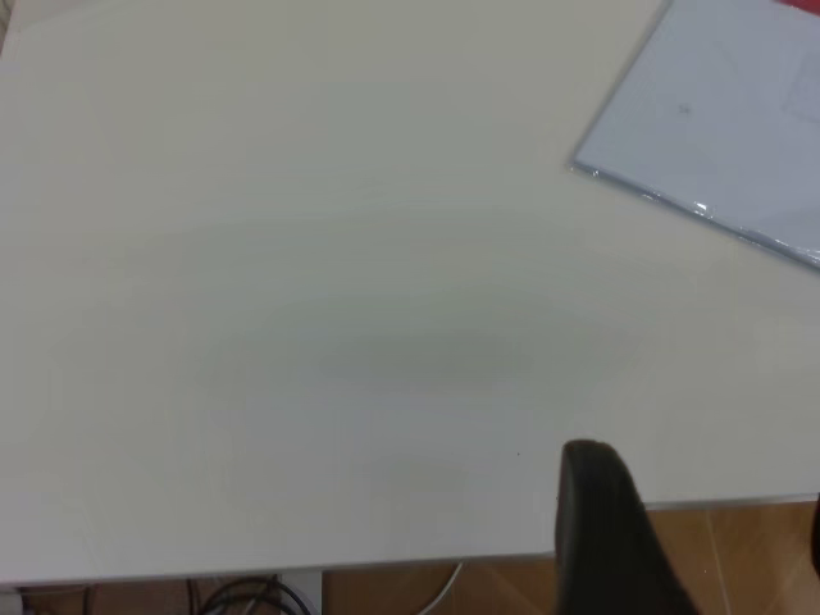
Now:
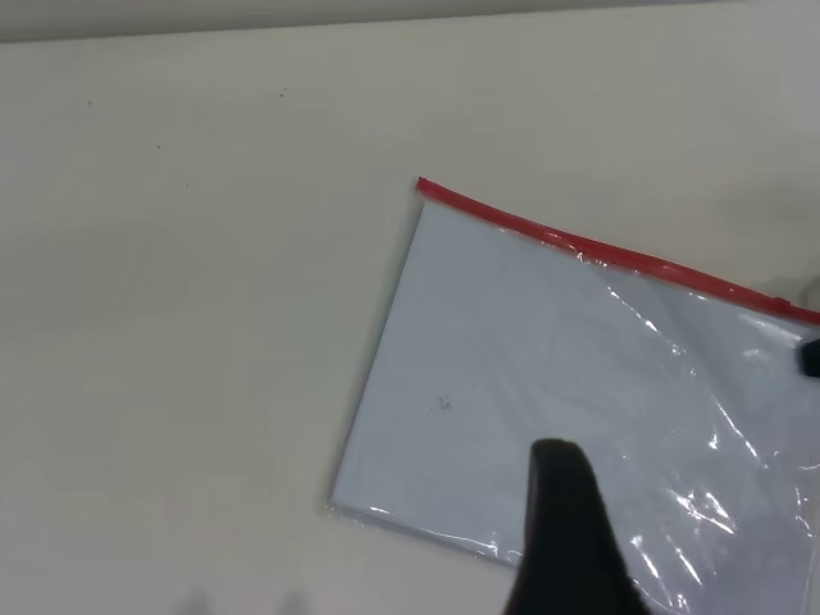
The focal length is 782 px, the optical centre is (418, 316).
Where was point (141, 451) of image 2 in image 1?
[440, 112]
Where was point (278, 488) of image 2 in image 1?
[535, 148]
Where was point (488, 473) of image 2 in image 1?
[716, 161]
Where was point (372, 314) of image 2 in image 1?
[630, 43]
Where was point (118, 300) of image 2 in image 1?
[438, 20]
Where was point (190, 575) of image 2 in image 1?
[463, 190]
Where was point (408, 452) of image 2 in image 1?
[645, 138]
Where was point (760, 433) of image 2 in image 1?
out of view
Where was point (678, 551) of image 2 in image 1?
out of view
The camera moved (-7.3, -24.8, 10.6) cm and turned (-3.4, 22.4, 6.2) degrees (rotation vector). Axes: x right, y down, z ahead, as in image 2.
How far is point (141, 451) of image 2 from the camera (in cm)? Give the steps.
Same point in image 1: (440, 112)
Lens distortion: small
With the camera's turn undone = (440, 112) rotated by (3.4, -22.4, -6.2) degrees = (91, 60)
Disparity in y = 60 − 451 = -391 px
Pixels from centre = 60 − 316 = -256 px
Depth = (focal length × move down − pixels from centre × move ahead) / disparity = (782 × (-24.8) − (-256) × 10.6) / (-391) = (-19393.6 − (-2713.6)) / (-391) = -16680 / (-391) = 42.7 cm
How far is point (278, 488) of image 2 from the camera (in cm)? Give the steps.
Same point in image 1: (535, 148)
Lens distortion: small
With the camera's turn undone = (535, 148) rotated by (3.4, -22.4, -6.2) degrees = (202, 99)
Disparity in y = 99 − 488 = -389 px
Pixels from centre = 99 − 316 = -217 px
Depth = (focal length × move down − pixels from centre × move ahead) / disparity = (782 × (-24.8) − (-217) × 10.6) / (-389) = (-19393.6 − (-2300.2)) / (-389) = -17093.4 / (-389) = 43.9 cm
